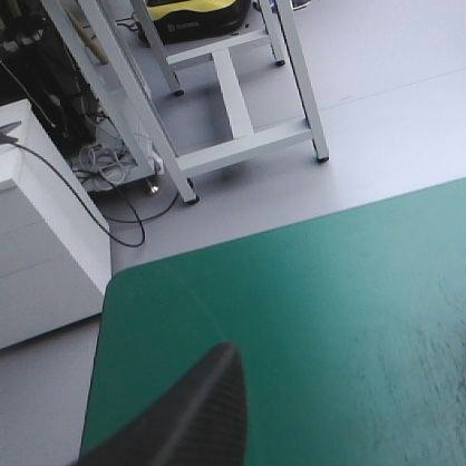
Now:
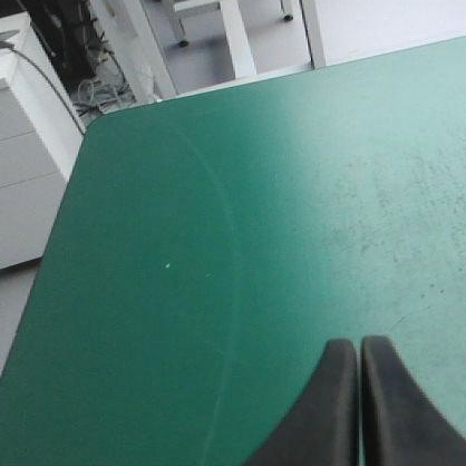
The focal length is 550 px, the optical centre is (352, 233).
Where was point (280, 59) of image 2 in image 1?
[274, 109]
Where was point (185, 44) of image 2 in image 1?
[180, 93]
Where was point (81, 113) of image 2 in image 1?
[85, 180]
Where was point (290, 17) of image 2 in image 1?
[282, 62]
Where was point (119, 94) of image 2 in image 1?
[120, 157]
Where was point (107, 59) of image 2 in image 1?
[105, 121]
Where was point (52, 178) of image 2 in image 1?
[62, 259]
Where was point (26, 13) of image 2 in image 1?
[26, 99]
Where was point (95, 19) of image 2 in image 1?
[89, 84]
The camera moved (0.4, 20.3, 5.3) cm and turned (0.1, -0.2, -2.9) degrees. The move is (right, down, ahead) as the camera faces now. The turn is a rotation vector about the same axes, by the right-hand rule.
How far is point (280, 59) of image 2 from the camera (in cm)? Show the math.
Same point in image 1: (274, 109)
Lens distortion: small
With the camera's turn undone = (274, 109) rotated by (-0.1, 0.2, 2.9) degrees = (282, 106)
Shift in y = 106 - 59 = 47 px
Pixels from centre = 106 - 233 = -127 px
Depth = (focal length * move down - pixels from centre * move ahead) / shift = (550 * 20.3 - (-127) * 5.3) / 47 = (11165 - (-673.1)) / 47 = 11838.1 / 47 = 251.9 cm
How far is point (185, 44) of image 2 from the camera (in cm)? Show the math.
Same point in image 1: (180, 93)
Lens distortion: small
With the camera's turn undone = (180, 93) rotated by (-0.1, 0.2, 2.9) degrees = (189, 86)
Shift in y = 86 - 44 = 42 px
Pixels from centre = 86 - 233 = -147 px
Depth = (focal length * move down - pixels from centre * move ahead) / shift = (550 * 20.3 - (-147) * 5.3) / 42 = (11165 - (-779.1)) / 42 = 11944.1 / 42 = 284.4 cm
